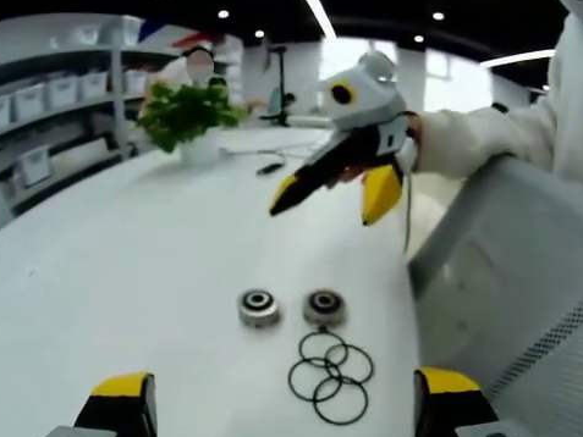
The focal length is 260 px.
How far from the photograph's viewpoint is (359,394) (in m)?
0.166

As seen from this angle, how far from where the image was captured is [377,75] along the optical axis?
22.1 centimetres

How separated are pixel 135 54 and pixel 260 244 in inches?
116.60

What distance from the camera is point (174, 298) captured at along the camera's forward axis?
0.263 metres

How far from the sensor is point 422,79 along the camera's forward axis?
4212mm

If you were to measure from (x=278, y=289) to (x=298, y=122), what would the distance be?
336.8 cm

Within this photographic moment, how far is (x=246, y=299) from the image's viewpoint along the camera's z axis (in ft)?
0.787

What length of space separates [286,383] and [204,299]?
135 millimetres

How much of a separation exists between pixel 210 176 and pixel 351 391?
651mm

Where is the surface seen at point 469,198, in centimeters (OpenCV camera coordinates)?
(22.2, -3.3, 27.0)

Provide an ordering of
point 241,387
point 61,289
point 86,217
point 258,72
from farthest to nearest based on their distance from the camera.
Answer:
point 258,72 → point 86,217 → point 61,289 → point 241,387

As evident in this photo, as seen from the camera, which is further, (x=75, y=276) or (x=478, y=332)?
(x=75, y=276)

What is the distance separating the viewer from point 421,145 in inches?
10.59

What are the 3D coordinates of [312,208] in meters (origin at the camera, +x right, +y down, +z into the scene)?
(0.039, -0.020, 0.492)

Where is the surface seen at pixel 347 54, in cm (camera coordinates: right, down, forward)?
(114.6, -337.4, 443.5)

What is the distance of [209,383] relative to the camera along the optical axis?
0.171m

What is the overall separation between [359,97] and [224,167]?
61.7 centimetres

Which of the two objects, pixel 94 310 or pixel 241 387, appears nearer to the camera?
pixel 241 387

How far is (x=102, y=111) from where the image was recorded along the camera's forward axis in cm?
210.9

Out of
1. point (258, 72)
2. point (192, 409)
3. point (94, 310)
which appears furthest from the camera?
point (258, 72)

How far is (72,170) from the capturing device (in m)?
1.692

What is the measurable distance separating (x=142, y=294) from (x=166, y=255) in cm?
8.5

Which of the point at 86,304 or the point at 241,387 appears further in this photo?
the point at 86,304
